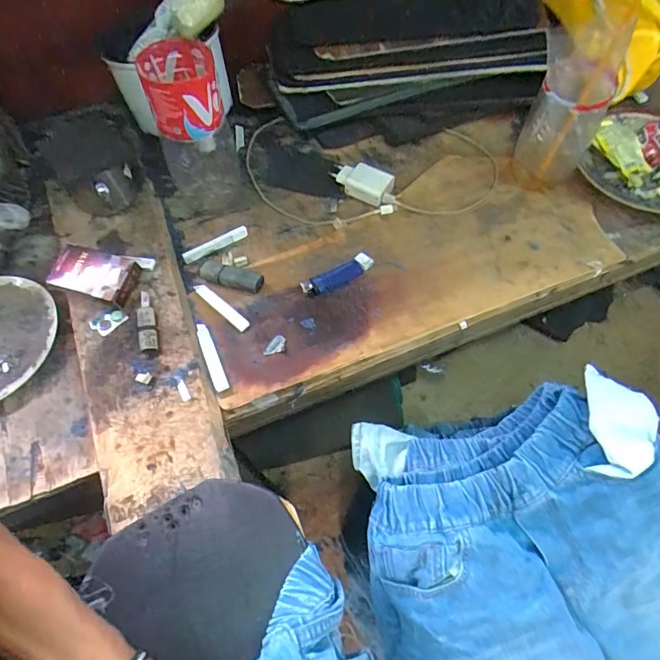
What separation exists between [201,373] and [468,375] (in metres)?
0.975

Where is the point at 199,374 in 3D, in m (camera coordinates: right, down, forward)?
(-0.144, 0.049, 0.509)

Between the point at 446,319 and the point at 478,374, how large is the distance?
0.839 m

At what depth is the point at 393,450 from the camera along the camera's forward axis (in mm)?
570

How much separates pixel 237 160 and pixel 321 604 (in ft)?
1.858

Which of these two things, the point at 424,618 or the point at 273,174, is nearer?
the point at 424,618

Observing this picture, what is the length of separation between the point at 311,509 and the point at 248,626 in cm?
85.2

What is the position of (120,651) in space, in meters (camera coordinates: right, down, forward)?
(-0.136, 0.208, 0.301)

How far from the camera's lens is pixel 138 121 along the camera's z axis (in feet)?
2.251

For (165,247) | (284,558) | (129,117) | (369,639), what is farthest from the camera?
(369,639)

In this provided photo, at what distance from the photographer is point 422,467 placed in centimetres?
53.2

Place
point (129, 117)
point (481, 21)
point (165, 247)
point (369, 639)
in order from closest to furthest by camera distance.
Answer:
1. point (165, 247)
2. point (129, 117)
3. point (481, 21)
4. point (369, 639)

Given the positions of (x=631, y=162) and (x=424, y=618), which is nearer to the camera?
(x=424, y=618)

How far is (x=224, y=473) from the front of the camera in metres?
0.459

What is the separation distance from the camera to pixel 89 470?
18.73 inches

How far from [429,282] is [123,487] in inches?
16.50

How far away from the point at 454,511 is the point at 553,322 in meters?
1.141

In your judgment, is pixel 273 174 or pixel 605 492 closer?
pixel 605 492

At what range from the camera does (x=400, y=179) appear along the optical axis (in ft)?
2.199

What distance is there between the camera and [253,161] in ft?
2.289

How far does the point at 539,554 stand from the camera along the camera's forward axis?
1.645ft

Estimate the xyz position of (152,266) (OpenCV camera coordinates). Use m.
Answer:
(-0.220, -0.079, 0.576)

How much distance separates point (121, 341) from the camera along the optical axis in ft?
1.729
